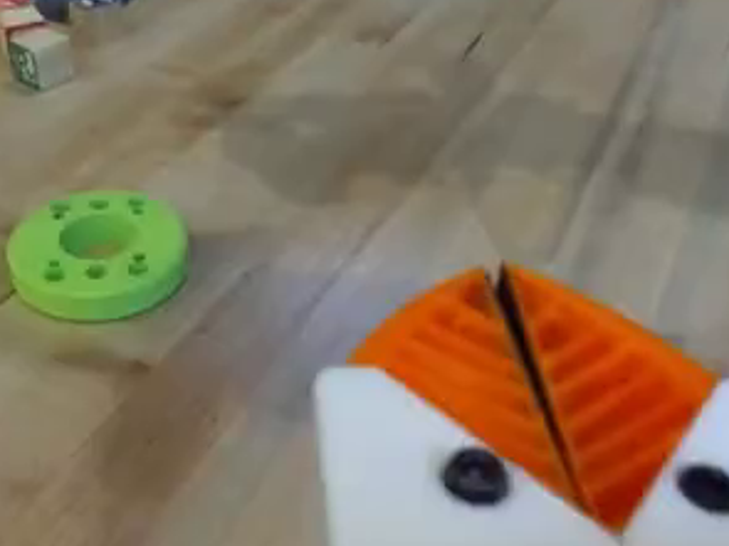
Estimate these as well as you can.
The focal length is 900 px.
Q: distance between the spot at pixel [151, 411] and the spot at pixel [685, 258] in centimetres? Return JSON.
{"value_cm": 28.9}
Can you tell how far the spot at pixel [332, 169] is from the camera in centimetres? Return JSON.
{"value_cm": 53.5}
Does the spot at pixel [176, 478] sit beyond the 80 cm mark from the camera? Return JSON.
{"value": false}
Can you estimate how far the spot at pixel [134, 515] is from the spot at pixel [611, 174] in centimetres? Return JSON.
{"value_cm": 35.1}
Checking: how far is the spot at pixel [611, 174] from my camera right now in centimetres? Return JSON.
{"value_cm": 55.0}
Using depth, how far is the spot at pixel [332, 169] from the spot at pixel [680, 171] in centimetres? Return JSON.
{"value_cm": 20.9}
